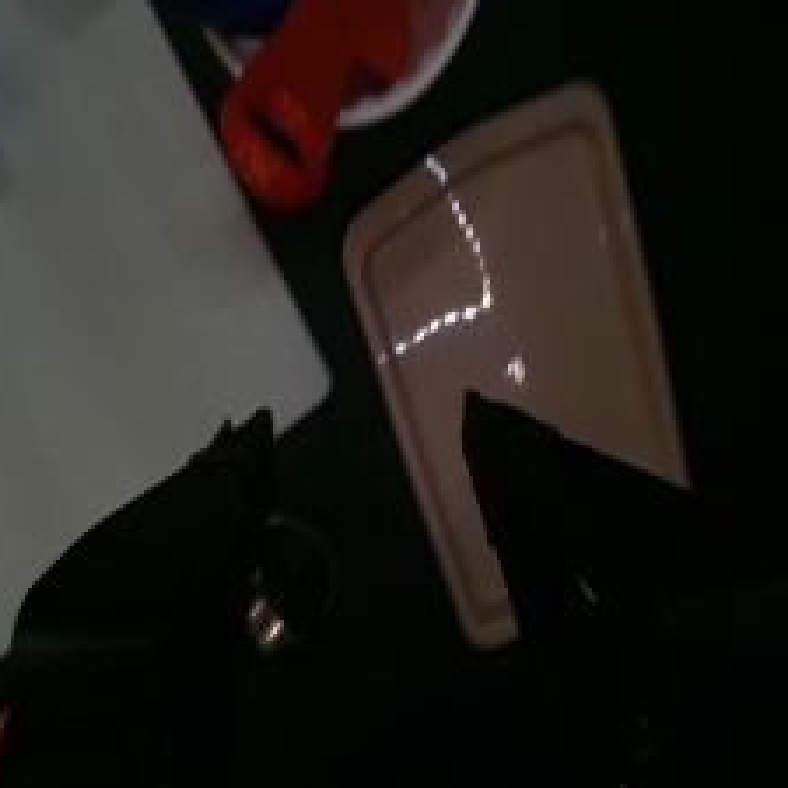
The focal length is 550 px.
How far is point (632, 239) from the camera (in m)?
0.271
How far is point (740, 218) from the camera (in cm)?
28.2
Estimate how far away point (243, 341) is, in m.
0.276
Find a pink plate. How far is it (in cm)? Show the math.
Location: (516, 306)
Endpoints: (391, 410), (655, 327)
Size in the image = √((655 − 391)² + (410 − 327)²) = 277 px
Actual size ≈ 14.2 cm
Distance = focal length × actual size ÷ size in the image = 550 × 14.2 ÷ 277 = 28.2 cm
